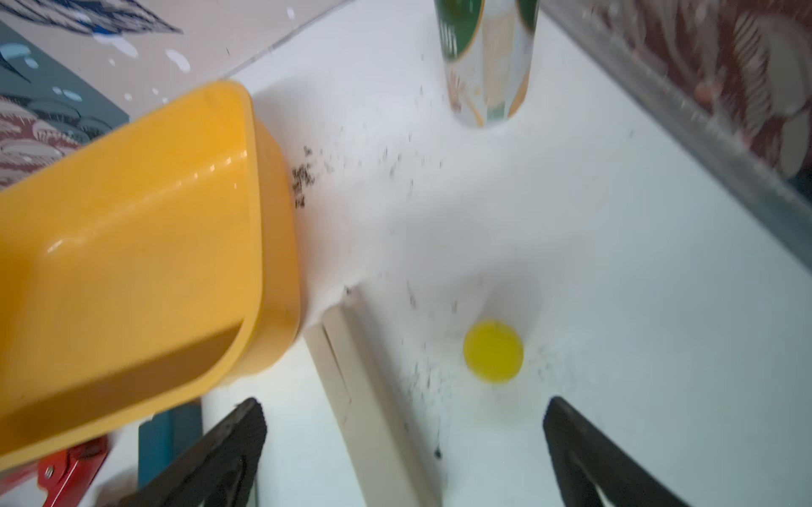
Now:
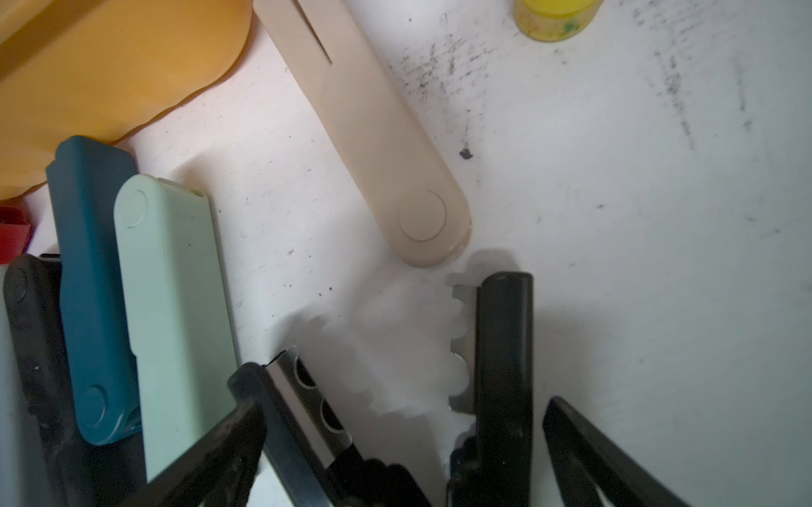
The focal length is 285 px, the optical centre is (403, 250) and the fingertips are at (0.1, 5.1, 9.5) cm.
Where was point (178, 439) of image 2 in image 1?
out of view
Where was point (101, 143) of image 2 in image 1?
[186, 405]
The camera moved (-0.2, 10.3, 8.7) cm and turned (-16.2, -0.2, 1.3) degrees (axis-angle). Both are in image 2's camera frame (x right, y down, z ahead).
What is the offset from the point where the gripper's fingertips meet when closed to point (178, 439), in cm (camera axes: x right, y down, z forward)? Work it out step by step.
Match in image 1: out of view, so can't triangulate
Depth by eye ≈ 11.3 cm
Right of the camera ≈ -9.0 cm
Down from the camera ≈ 7.0 cm
Offset = (right, down, depth) - fingertips = (-9.0, 7.0, 11.3) - (0.1, 5.1, 9.5) = (-9.1, 1.9, 1.8) cm
Between the fingers? no
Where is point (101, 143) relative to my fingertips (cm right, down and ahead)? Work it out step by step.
Match in image 1: (186, 405)
Lens distortion: small, but non-square pixels can throw off triangulation
Depth by eye ≈ 15.5 cm
Right of the camera ≈ -16.5 cm
Down from the camera ≈ -5.4 cm
Offset = (right, down, depth) - fingertips = (-16.5, -5.4, 15.5) - (0.1, 5.1, 9.5) = (-16.6, -10.5, 6.0) cm
Between the fingers? no
